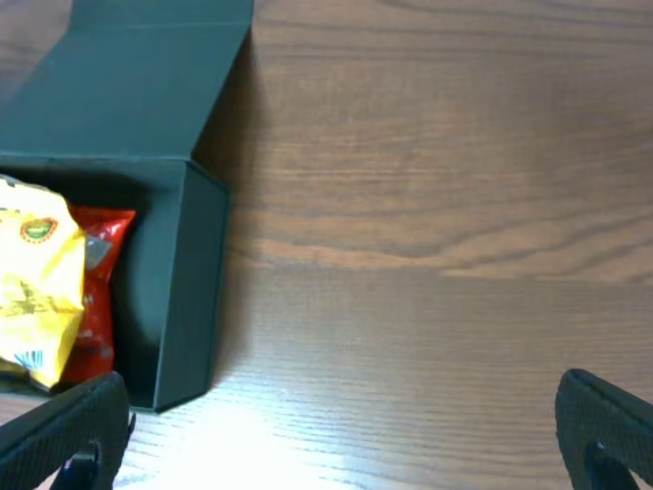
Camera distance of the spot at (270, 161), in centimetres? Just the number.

39.9

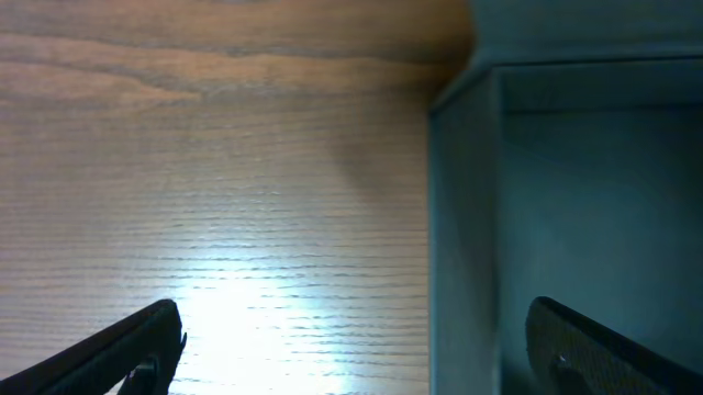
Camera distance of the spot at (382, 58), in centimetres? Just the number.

17.3

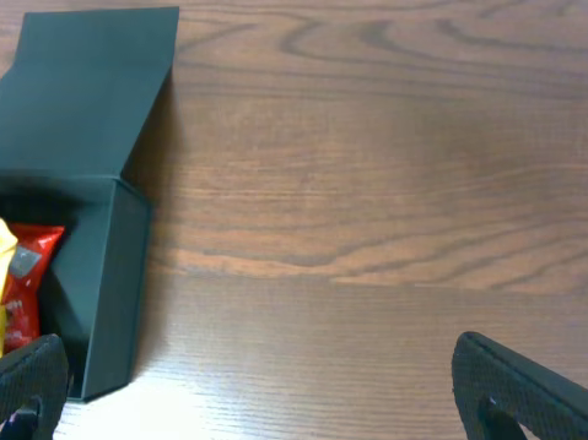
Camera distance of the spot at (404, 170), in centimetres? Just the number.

40.5

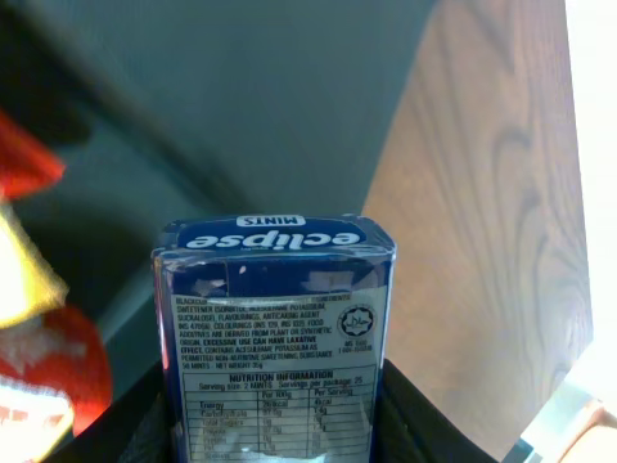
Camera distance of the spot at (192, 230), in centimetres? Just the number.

7.5

